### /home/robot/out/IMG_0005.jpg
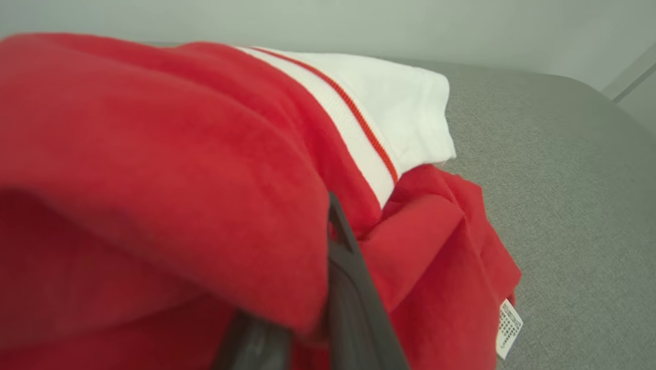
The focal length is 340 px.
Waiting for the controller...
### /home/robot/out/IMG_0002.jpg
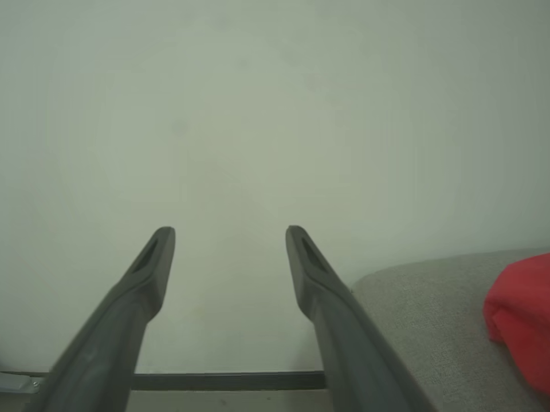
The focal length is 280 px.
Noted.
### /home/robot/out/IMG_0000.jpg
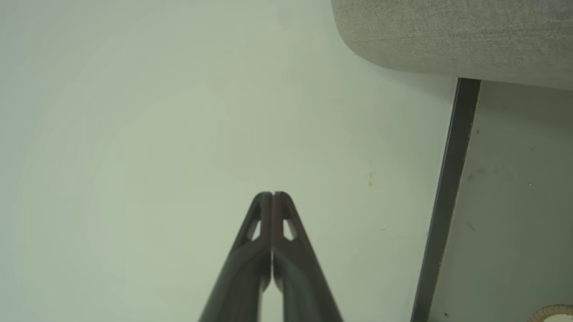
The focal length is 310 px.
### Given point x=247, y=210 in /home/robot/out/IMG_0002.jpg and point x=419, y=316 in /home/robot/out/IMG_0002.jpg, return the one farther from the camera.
Point x=247, y=210 in /home/robot/out/IMG_0002.jpg

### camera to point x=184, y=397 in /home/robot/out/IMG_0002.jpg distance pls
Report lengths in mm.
Approximately 612 mm

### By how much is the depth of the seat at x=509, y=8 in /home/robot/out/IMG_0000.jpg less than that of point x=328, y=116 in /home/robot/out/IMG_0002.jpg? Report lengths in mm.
267 mm

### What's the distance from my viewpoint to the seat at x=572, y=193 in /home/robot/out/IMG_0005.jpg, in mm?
Approximately 317 mm

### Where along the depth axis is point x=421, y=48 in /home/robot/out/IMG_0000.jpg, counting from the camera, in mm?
Approximately 275 mm

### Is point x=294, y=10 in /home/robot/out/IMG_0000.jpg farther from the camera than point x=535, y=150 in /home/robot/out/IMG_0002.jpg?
Yes

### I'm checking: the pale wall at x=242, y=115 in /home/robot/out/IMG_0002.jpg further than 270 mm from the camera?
Yes

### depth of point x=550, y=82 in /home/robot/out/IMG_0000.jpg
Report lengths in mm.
Approximately 204 mm

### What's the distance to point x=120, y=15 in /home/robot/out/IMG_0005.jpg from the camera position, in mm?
Approximately 313 mm

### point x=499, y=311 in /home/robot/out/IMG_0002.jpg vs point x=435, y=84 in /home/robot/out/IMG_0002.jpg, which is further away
Point x=435, y=84 in /home/robot/out/IMG_0002.jpg

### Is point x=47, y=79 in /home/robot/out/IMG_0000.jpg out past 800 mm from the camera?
No

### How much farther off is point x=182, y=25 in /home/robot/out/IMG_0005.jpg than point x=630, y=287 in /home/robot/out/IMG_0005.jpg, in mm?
Approximately 71 mm

